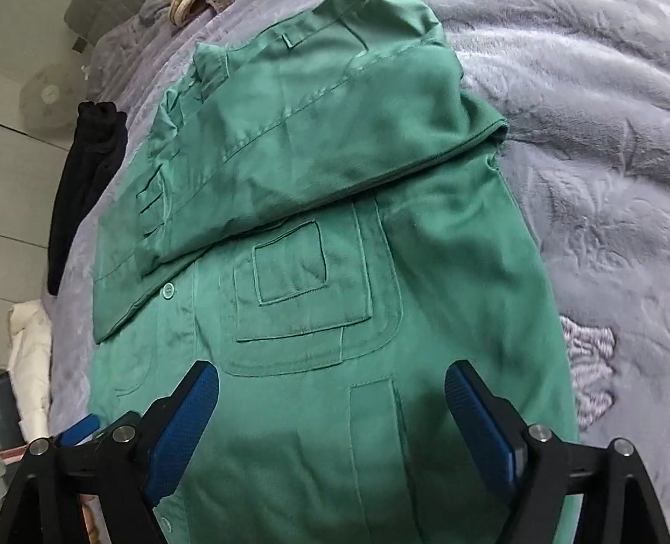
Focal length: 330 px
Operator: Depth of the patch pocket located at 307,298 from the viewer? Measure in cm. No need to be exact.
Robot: Approximately 19 centimeters
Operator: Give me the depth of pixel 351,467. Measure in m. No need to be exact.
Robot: Approximately 0.13 meters
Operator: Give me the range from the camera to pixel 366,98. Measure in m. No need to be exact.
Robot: Approximately 0.19 meters
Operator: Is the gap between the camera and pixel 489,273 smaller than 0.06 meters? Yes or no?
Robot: No
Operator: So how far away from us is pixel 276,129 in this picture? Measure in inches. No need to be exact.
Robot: Approximately 9 inches
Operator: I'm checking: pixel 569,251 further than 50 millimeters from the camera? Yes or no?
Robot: Yes
